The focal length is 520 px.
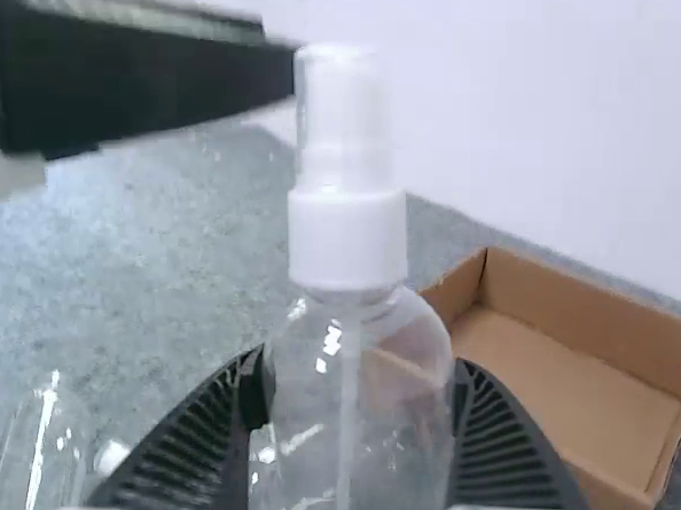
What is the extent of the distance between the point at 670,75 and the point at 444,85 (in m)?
0.202

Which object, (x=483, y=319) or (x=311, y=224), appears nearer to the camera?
(x=311, y=224)

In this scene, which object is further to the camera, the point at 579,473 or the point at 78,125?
the point at 579,473

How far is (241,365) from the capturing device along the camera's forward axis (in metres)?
0.120

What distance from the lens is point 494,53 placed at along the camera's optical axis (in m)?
0.477

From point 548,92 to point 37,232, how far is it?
0.474m

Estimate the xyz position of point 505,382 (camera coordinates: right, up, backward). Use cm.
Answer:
(10.7, -8.3, -33.5)

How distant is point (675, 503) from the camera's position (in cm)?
26.4

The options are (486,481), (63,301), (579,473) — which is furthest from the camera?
(63,301)

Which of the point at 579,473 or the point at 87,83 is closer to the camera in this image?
the point at 87,83

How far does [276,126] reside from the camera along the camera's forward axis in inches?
28.61

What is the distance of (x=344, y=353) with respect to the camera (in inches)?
4.13

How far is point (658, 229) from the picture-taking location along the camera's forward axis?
0.429 meters

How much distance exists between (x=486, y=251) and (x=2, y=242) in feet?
1.340

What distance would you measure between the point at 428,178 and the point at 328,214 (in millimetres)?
494

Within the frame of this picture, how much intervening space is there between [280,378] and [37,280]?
1.216 feet

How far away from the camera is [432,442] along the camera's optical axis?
0.115 meters

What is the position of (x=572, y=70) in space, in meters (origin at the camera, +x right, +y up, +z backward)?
(0.197, 0.156, -0.436)

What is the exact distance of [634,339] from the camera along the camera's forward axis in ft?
1.094

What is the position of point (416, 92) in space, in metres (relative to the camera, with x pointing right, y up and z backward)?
(0.081, 0.173, -0.549)

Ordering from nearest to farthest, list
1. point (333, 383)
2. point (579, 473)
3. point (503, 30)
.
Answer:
point (333, 383)
point (579, 473)
point (503, 30)

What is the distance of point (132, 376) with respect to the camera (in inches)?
12.80
